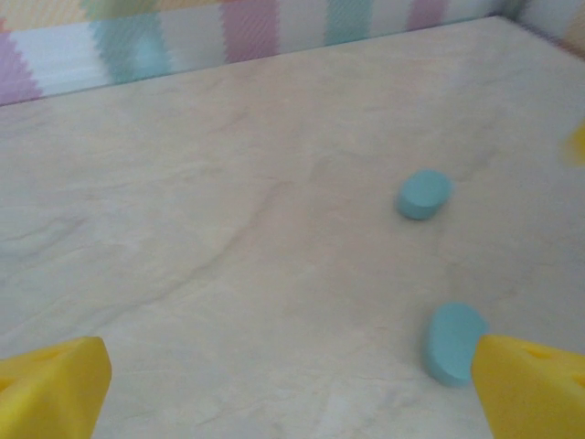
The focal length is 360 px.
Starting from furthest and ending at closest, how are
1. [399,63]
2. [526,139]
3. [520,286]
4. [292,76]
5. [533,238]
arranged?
[399,63], [292,76], [526,139], [533,238], [520,286]

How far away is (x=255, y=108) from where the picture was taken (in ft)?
1.556

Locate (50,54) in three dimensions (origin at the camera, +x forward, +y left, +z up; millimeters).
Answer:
(454, 303, 213)

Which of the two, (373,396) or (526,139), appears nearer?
(373,396)

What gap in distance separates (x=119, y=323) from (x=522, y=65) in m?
0.683

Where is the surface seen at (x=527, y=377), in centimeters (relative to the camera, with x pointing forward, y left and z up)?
(7.6, -5.2, -3.4)

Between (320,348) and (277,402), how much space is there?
5.0cm

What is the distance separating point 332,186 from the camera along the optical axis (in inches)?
15.26

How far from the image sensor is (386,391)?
25.7cm

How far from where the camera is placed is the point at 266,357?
0.270 m

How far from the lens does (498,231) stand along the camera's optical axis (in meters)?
0.355

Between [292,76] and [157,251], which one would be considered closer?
[157,251]

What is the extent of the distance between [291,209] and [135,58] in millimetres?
336

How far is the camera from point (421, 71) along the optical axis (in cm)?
55.2

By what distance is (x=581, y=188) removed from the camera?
0.399 meters

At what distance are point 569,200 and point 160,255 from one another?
429 mm

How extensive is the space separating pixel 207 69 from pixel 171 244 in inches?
12.56

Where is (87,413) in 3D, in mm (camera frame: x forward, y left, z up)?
(87, 49, -47)

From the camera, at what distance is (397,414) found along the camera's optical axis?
24.8cm

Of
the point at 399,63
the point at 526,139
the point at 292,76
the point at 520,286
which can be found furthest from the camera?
the point at 399,63

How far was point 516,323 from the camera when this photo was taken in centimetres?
29.4

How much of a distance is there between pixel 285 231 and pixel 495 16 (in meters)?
0.694

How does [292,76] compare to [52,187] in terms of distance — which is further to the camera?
[292,76]
